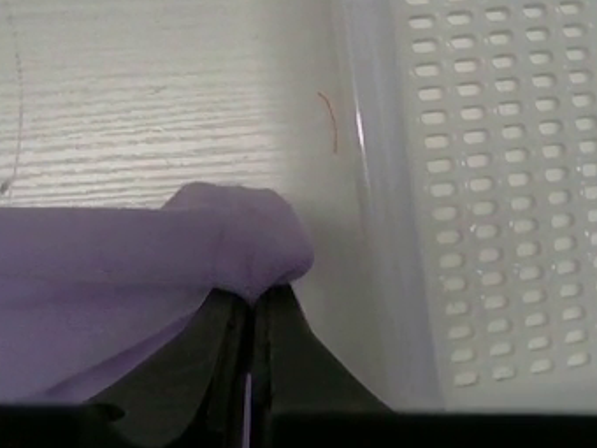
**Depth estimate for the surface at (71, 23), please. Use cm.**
Looks like 25.8 cm.

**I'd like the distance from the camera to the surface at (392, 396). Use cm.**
Close to 27.6 cm.

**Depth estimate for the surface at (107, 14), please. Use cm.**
Around 26.0 cm.

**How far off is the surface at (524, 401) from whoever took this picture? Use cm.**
The depth is 28.0 cm.

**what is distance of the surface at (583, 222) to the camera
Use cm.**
Approximately 28.2 cm.

